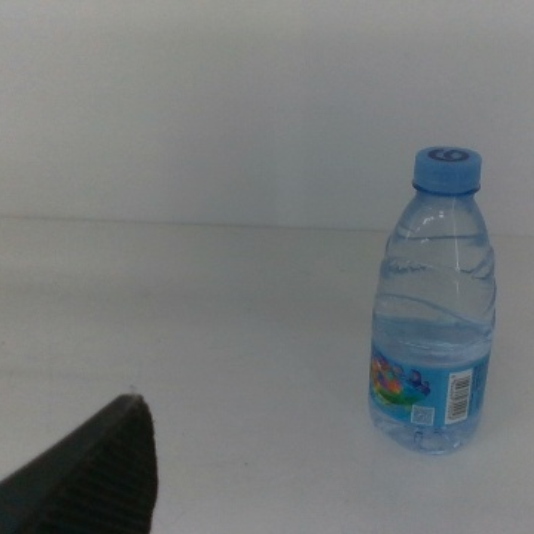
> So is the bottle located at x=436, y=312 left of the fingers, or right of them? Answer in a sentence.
Relative to my fingers, the bottle located at x=436, y=312 is on my right.
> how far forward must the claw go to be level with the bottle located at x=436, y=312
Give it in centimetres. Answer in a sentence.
For the fingertips to be even with the bottle located at x=436, y=312, the arm must advance 21.3 cm.
